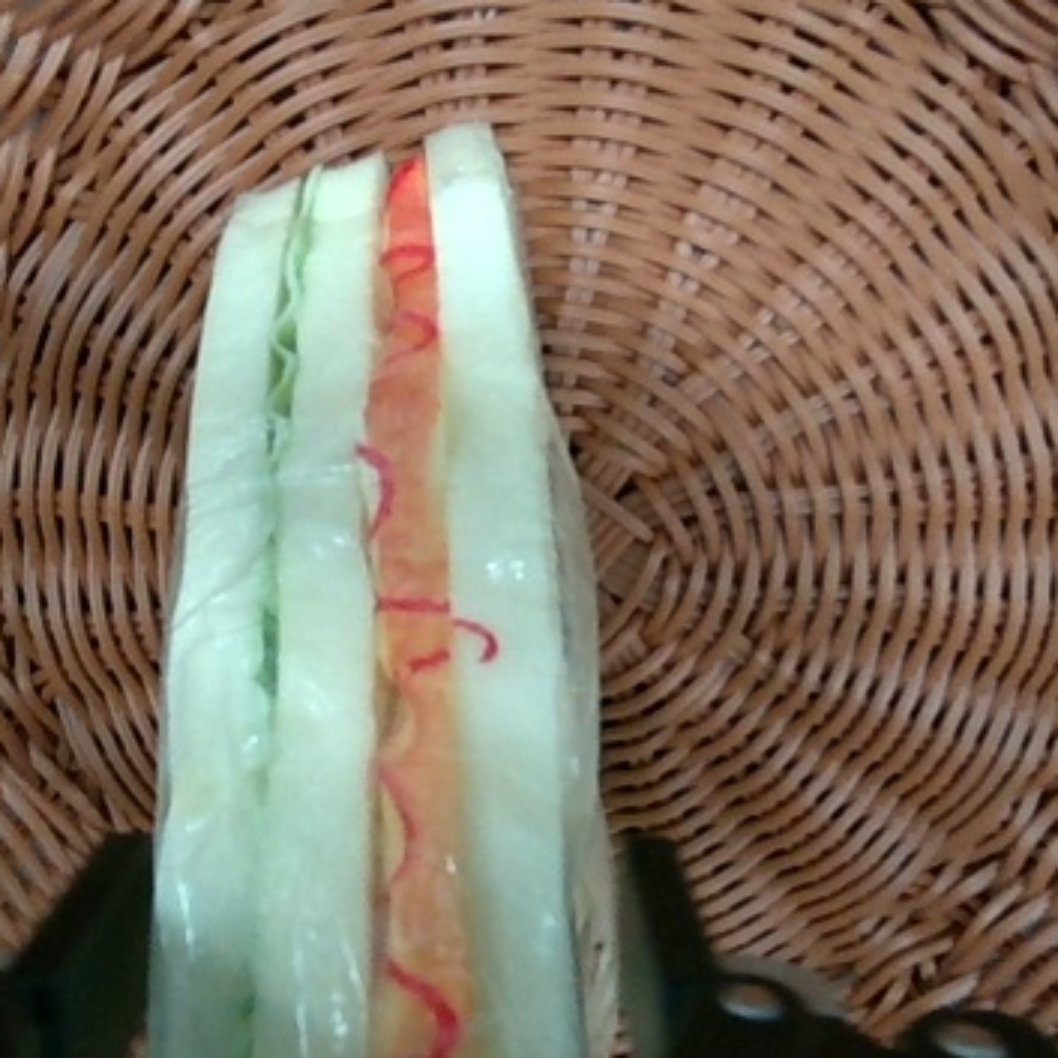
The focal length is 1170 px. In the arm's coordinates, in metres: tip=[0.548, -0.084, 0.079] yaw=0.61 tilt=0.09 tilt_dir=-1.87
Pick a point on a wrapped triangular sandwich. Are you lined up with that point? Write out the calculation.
Wrapped triangular sandwich: at (376, 678)
Spot straight below the gripper: (395, 882)
Gap right in the image ≈ 0.001 m
Gap up in the image ≈ 0.037 m
Image right, in the arm's axes = (cos(yaw), sin(yaw)) = (cos(0.61), sin(0.61)) = (0.820, 0.573)
Image up, in the arm's axes = (-sin(yaw), cos(yaw)) = (-0.573, 0.820)
Move = gap right · image right + gap up · image up = 0.001 · (0.820, 0.573) + 0.037 · (-0.573, 0.820) = (-0.020, 0.031) m
New position = tip + move = (0.548, -0.084) + (-0.020, 0.031) = (0.528, -0.053) m
Distance to move = √((-0.020)² + 0.031²) = 0.037 m
Lined up (within 0.02 m)? 0.037 ≥ 0.02, so no
